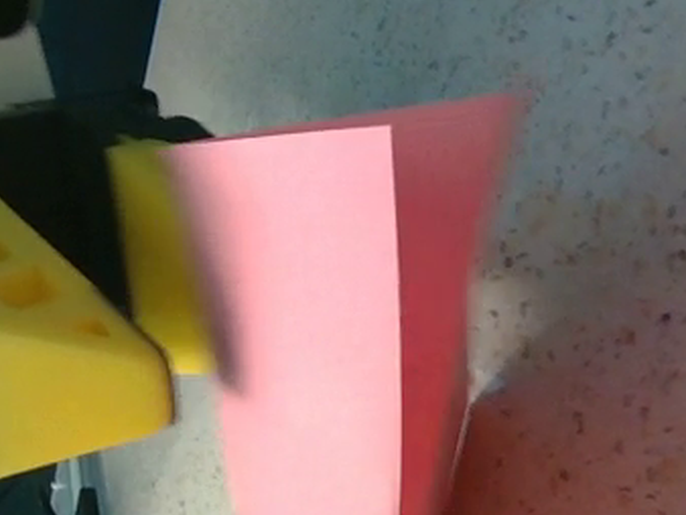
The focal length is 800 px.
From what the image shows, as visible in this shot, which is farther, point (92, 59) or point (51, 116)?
point (92, 59)

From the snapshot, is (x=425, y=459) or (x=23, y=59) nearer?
(x=425, y=459)

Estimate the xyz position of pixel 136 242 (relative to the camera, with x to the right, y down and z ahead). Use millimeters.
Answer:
(-45, -3, 177)

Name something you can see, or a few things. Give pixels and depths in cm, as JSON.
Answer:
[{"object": "raised paper", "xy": [315, 325], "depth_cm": 13.1}]

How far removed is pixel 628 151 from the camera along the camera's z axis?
14.5cm

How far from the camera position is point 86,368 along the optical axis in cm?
13.2

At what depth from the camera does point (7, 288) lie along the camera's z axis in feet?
0.456

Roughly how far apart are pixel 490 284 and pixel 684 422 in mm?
62

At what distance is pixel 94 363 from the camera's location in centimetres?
13.2

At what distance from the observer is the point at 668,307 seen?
129mm

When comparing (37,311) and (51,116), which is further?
(51,116)

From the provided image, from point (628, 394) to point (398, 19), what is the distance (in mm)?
149

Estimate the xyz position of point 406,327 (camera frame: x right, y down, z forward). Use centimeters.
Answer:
(1.0, 1.1, 12.1)

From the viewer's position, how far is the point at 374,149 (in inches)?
4.47

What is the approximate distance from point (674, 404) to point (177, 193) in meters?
0.095

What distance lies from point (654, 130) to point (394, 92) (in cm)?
11.1

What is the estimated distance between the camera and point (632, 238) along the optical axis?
140 millimetres

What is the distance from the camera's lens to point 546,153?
0.166 m
